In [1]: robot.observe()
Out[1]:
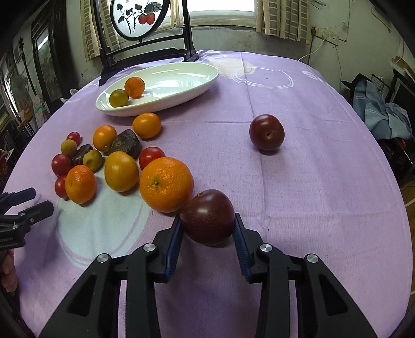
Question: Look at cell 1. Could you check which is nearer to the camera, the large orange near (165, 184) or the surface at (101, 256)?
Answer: the surface at (101, 256)

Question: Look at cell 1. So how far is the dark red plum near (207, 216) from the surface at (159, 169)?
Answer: 5.1 cm

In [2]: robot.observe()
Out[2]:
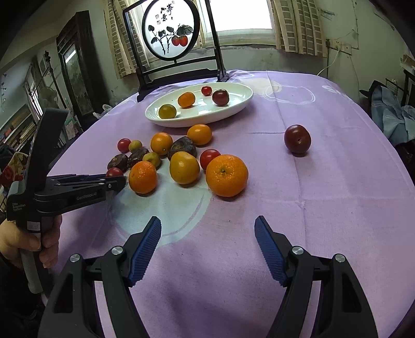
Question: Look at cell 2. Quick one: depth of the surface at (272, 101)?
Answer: 32.9 cm

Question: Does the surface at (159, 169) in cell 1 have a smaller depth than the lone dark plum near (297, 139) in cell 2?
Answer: yes

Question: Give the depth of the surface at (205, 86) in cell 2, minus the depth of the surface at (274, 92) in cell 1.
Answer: 13.9 cm

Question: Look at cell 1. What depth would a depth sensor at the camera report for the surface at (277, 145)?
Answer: 15.8 cm

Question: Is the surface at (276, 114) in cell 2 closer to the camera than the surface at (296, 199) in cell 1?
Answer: no

